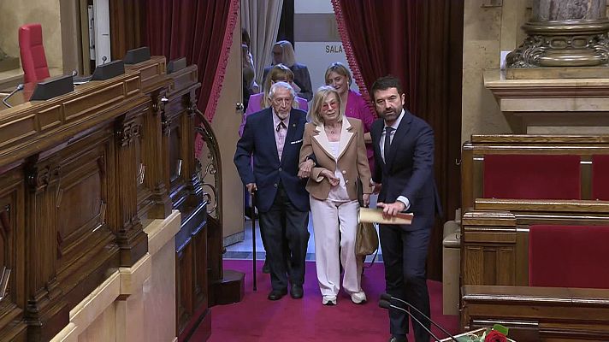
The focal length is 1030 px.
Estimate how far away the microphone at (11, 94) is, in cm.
358.4
